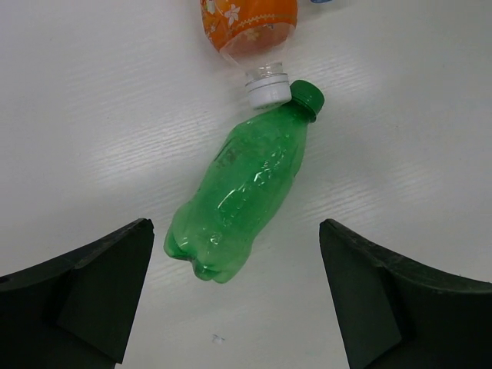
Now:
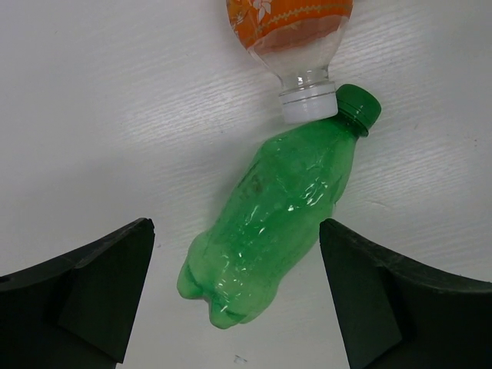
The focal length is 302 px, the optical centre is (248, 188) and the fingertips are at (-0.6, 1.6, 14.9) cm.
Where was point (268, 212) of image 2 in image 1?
[240, 178]
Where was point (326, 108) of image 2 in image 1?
[282, 93]
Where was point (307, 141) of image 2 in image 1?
[269, 121]
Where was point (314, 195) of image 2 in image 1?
[277, 160]
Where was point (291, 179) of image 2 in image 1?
[258, 150]
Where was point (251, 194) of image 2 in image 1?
[226, 163]
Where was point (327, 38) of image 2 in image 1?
[279, 45]
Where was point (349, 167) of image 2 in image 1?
[303, 141]
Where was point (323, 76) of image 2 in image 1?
[279, 69]
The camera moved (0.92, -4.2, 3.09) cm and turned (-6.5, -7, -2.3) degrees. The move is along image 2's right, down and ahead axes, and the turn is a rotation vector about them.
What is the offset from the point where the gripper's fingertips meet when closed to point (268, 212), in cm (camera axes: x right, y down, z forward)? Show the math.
In image 1: (240, 178)
Lens distortion: small
With the camera's turn undone = (240, 178) rotated by (6.5, 7, 2.3) degrees = (278, 144)
Parallax in y = 144 - 212 = -68 px
Pixels from centre = 144 - 188 = -44 px
Depth = (focal length · move down - pixels from centre · move ahead) / parallax = (302 · (-4.2) - (-44) · 3.09) / (-68) = (-1268.4 - (-135.96)) / (-68) = -1132.44 / (-68) = 16.7 cm
Right of the camera = (x - centre x) · depth / focal length = (268 - 248) · 16.7 / 302 = 1.1 cm
Down from the camera = (y - centre y) · depth / focal length = (212 - 188) · 16.7 / 302 = 1.3 cm
From the fingertips = (right, down, depth) - fingertips = (1.1, 1.3, 16.7) - (-0.6, 1.6, 14.9) = (1.7, -0.3, 1.8) cm
If I closed now, would that point be between the fingertips? maybe
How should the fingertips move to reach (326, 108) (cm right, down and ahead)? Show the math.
In image 1: (282, 93)
Lens distortion: small
With the camera's turn undone = (282, 93) rotated by (6.5, 7, 2.3) degrees = (327, 53)
Parallax in y = 53 - 108 = -55 px
Pixels from centre = 53 - 188 = -135 px
Depth = (focal length · move down - pixels from centre · move ahead) / parallax = (302 · (-4.2) - (-135) · 3.09) / (-55) = (-1268.4 - (-417.15)) / (-55) = -851.25 / (-55) = 15.5 cm
Right of the camera = (x - centre x) · depth / focal length = (326 - 248) · 15.5 / 302 = 4.0 cm
Down from the camera = (y - centre y) · depth / focal length = (108 - 188) · 15.5 / 302 = -4.1 cm
From the fingertips = (right, down, depth) - fingertips = (4.0, -4.1, 15.5) - (-0.6, 1.6, 14.9) = (4.6, -5.7, 0.6) cm
If I closed now, would that point be between the fingertips? no
